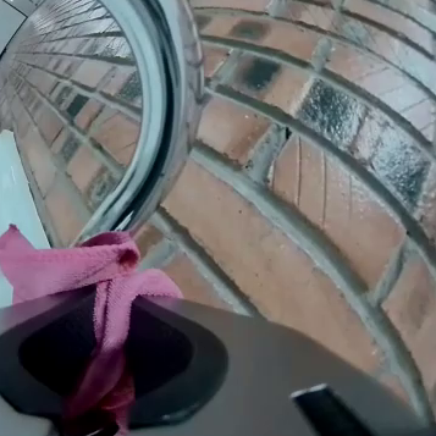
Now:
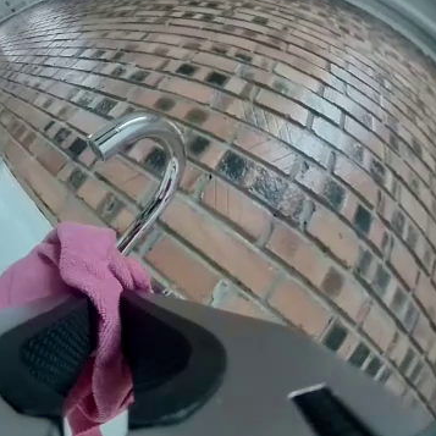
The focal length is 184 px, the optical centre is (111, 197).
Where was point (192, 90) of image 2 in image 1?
[237, 0]
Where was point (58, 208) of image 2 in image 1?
[46, 189]
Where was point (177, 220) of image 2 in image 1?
[210, 223]
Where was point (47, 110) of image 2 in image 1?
[55, 72]
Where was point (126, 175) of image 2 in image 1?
[128, 136]
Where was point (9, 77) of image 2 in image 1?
[33, 50]
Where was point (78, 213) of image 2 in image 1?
[65, 196]
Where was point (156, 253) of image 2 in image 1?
hidden
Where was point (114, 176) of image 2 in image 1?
[111, 140]
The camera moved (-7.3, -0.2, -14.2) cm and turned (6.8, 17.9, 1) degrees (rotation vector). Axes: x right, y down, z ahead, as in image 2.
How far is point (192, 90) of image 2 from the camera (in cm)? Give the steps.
Same point in image 1: (237, 0)
Lens distortion: too large to triangulate
Depth ≈ 34.7 cm
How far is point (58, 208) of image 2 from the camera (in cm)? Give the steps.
Same point in image 1: (46, 189)
Lens distortion: small
Without the rotation = (46, 189) rotated by (-6.8, -17.9, -1) degrees = (-30, 214)
Parallax in x = -30 − 58 = -88 px
Pixels from centre = -30 − 111 = -141 px
Depth = (focal length × move right − pixels from centre × move ahead) ÷ parallax = (184 × (-7.3) − (-141) × (-14.2)) ÷ (-88) = (-1343.2 − 2002.2) ÷ (-88) = -3345.4 ÷ (-88) = 38.0 cm
